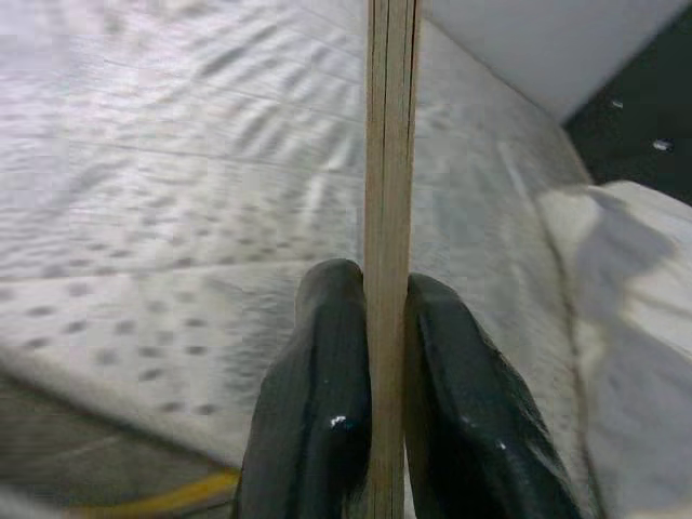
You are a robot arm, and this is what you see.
- the surface at 190,298 distance from lens: 25.9 cm.
- farther object (the surface at 91,297 | the surface at 381,322): The surface at 91,297.
- nearest pick (the surface at 655,213, the surface at 377,218): The surface at 377,218.
- the surface at 631,245 depth from viewpoint: 53.2 cm.
- the surface at 227,331 depth: 26.0 cm.
